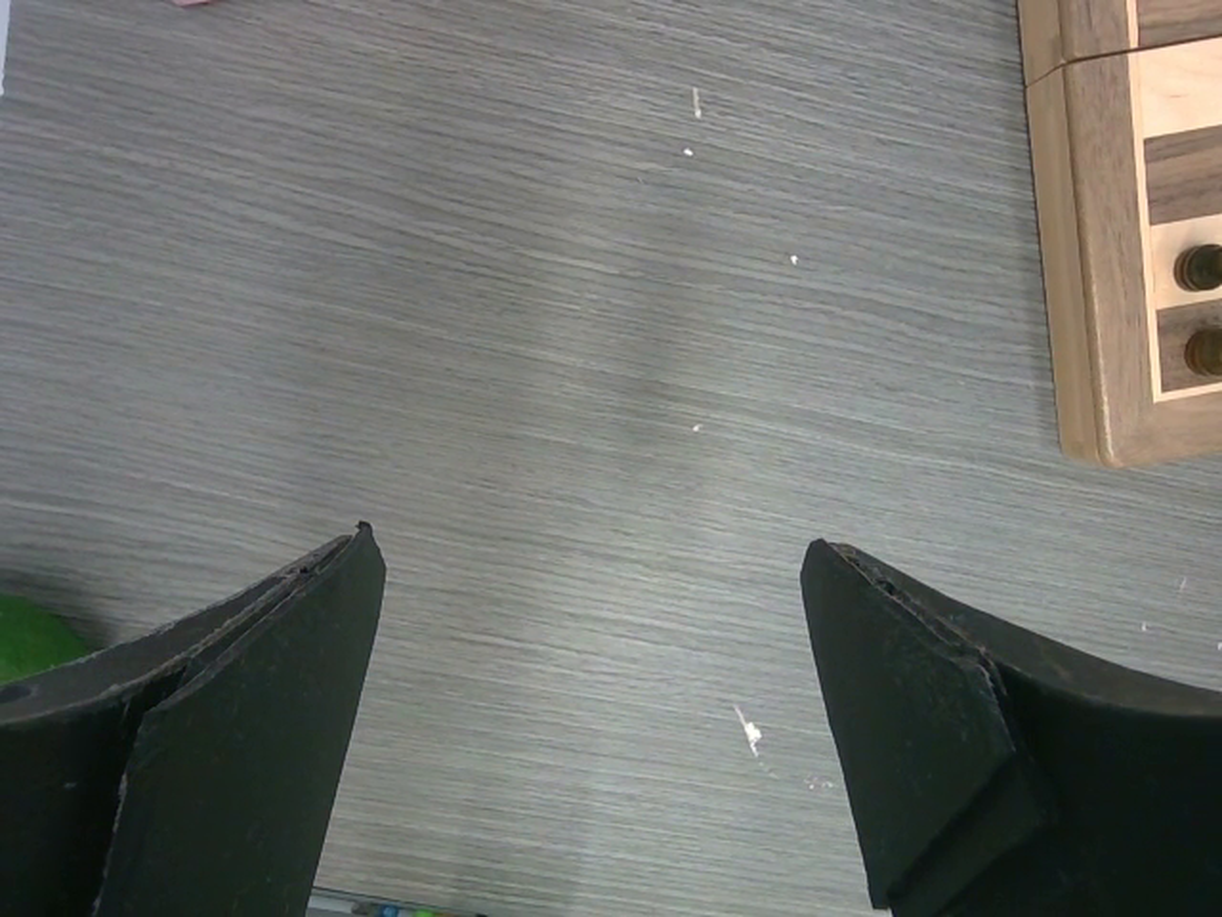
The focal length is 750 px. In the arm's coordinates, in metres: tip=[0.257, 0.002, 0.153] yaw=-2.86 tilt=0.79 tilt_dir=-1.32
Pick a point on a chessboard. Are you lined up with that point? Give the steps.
Chessboard: at (1121, 71)
Spot straight below the gripper: (587, 480)
Error right in the image ≈ 0.181 m
Error up in the image ≈ 0.142 m
Image right, in the arm's axes = (cos(yaw), sin(yaw)) = (cos(-2.86), sin(-2.86)) = (-0.961, -0.278)
Image up, in the arm's axes = (-sin(yaw), cos(yaw)) = (0.278, -0.961)
Move = error right × image right + error up × image up = 0.181 × (-0.961, -0.278) + 0.142 × (0.278, -0.961) = (-0.134, -0.187) m
Target = tip + move = (0.257, 0.002) + (-0.134, -0.187) = (0.123, -0.185) m
Length of the move = √((-0.134)² + (-0.187)²) = 0.230 m
Lined up (within 0.02 m)? 0.230 ≥ 0.02, so no
